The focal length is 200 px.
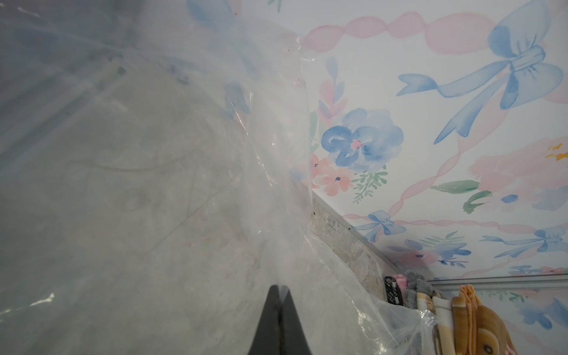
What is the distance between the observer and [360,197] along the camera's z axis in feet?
1.666

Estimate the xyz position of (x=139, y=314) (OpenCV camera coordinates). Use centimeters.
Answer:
(-13.1, 11.7, 18.4)

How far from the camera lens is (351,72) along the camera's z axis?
0.302 metres

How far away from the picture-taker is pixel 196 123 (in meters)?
0.300

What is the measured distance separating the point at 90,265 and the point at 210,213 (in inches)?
4.83

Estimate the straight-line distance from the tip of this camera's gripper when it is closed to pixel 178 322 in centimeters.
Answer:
17.3

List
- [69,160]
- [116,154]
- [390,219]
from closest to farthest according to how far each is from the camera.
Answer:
[69,160]
[116,154]
[390,219]

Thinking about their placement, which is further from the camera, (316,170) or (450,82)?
(316,170)

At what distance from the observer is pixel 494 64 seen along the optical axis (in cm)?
26.9

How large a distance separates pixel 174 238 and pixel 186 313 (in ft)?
0.245

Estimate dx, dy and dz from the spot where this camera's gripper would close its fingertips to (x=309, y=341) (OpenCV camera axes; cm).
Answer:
(4.6, 19.0, 22.1)

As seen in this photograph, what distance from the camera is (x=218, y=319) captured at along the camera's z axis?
0.232 metres

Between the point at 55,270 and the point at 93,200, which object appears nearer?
the point at 55,270

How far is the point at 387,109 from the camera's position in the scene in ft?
1.101

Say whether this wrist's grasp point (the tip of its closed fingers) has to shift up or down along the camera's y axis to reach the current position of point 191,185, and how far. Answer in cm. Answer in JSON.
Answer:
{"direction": "up", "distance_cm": 4.5}

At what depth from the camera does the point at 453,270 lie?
73.5cm

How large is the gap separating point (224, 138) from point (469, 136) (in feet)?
1.401

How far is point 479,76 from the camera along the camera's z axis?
0.282 m

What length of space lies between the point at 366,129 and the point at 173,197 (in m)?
0.334

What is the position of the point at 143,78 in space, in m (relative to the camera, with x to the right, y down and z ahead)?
(-0.183, -0.128, 0.265)

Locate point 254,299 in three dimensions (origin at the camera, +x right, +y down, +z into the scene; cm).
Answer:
(-3.6, 15.3, 27.3)

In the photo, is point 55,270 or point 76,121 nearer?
point 55,270

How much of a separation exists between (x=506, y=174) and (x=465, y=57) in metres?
0.278

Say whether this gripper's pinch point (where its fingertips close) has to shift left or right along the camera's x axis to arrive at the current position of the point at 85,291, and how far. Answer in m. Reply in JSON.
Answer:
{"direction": "left", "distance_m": 0.163}

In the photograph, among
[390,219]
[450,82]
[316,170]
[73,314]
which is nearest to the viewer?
[73,314]

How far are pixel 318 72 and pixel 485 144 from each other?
1.079 feet

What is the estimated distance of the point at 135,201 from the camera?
0.211 meters
